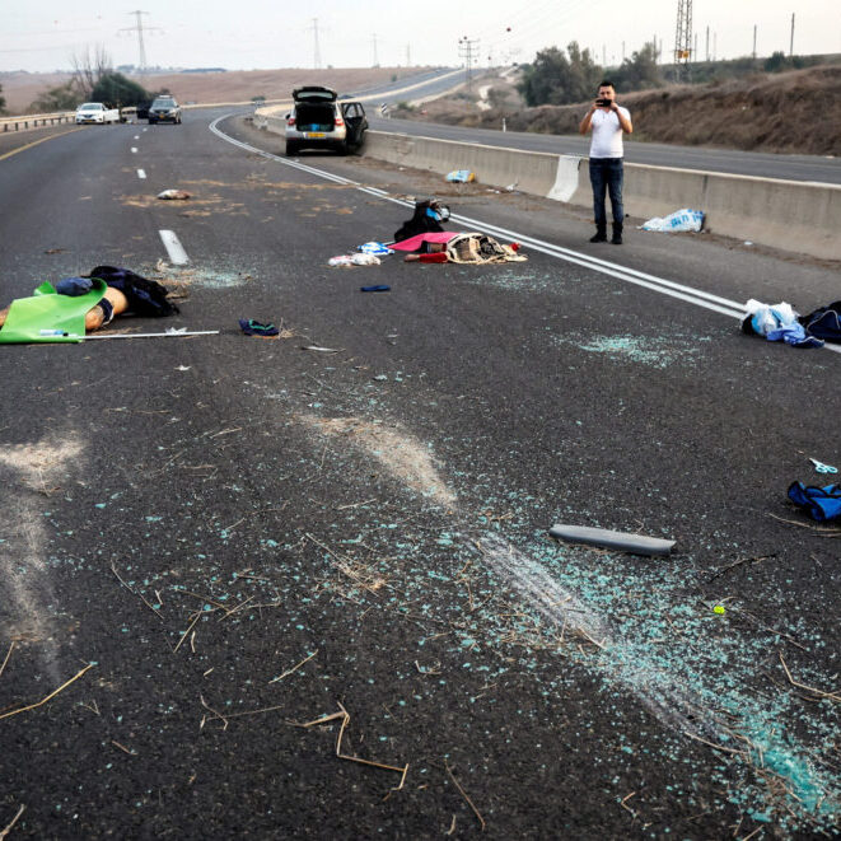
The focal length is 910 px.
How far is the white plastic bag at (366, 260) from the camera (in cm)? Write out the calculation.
Edge pixels: (351, 260), (381, 260)
Physical size ≈ 33.3 cm
Size in the image = 381 - 351 = 30 px
Depth = focal length · physical size / size in the image = 910 · 33.3 / 30 = 1010.1 cm
